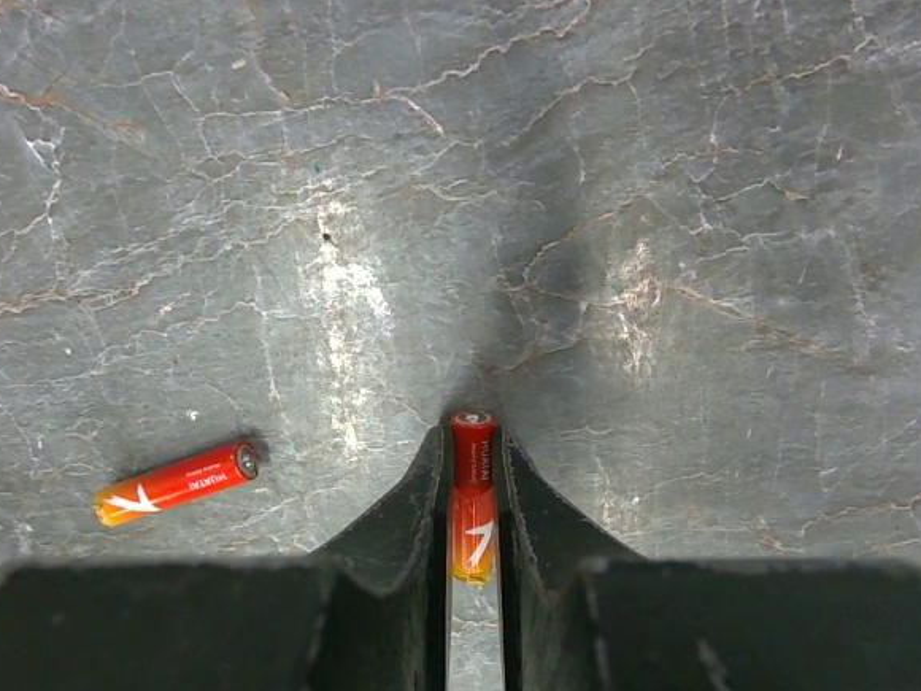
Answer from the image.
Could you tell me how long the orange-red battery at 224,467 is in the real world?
4.3 cm
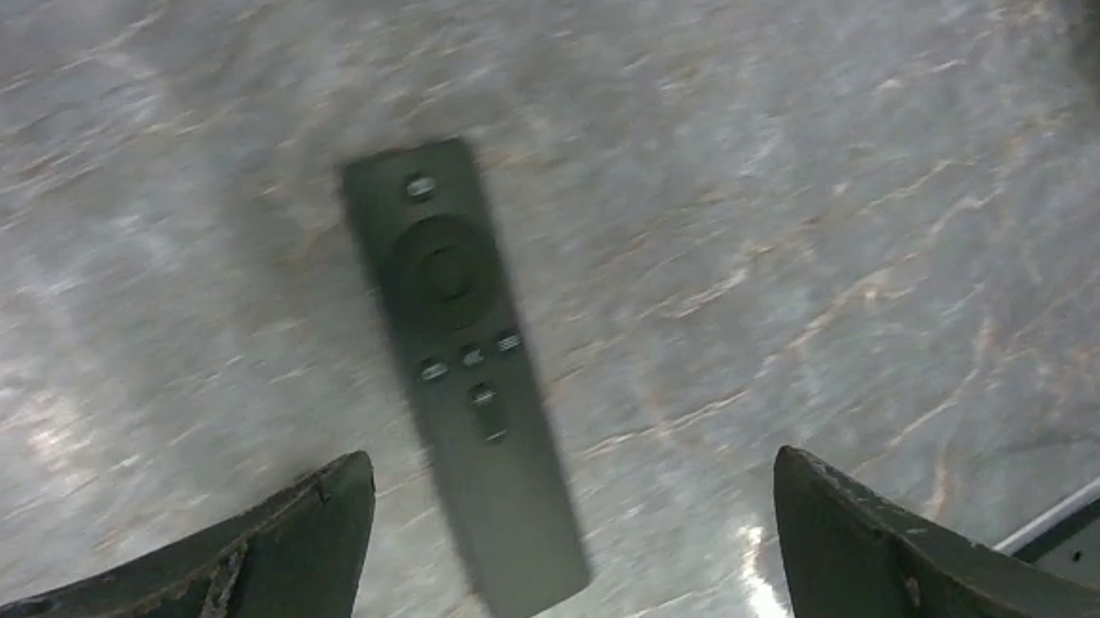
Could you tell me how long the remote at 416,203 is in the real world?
14.9 cm
